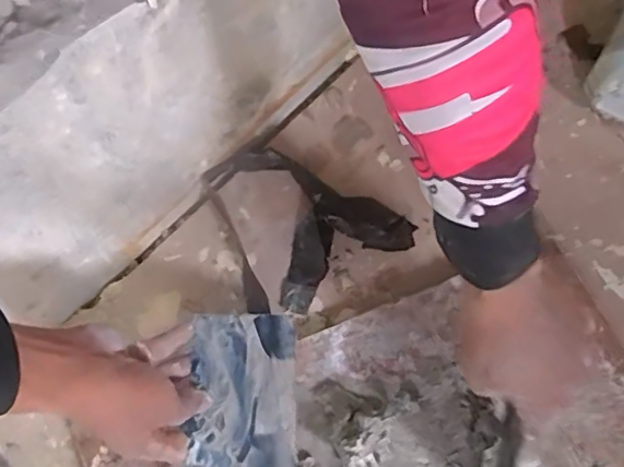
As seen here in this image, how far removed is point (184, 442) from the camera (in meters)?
0.46

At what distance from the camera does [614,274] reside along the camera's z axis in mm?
608

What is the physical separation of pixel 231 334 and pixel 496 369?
224mm

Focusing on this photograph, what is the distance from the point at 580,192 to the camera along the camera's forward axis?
0.64 metres

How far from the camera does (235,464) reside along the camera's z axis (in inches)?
19.03

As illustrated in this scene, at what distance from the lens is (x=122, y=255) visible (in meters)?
0.61

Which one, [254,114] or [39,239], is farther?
[254,114]

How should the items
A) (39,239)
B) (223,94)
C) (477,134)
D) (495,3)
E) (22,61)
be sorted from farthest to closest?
(223,94) > (39,239) > (22,61) > (477,134) > (495,3)

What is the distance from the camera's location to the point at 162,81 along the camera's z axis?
18.93 inches

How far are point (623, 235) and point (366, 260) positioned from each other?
0.850 feet

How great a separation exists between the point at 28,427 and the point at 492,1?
0.54 metres

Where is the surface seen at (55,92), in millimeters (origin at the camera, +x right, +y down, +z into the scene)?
(-174, -95, 409)

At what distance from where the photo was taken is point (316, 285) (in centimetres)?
60.5

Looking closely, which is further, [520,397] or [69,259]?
[69,259]

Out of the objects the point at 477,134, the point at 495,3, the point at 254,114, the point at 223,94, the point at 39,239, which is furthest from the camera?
the point at 254,114

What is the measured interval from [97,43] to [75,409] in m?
0.24

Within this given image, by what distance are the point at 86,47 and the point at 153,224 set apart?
24.0 centimetres

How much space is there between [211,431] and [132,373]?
11.2 centimetres

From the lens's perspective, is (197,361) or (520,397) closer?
(520,397)

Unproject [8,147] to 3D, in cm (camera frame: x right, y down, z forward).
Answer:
(-20.5, -5.8, 40.7)

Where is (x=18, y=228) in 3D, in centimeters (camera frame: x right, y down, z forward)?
(-22.8, -0.4, 46.8)

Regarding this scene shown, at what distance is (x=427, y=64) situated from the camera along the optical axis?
0.965 feet

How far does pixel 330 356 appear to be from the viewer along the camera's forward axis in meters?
0.56
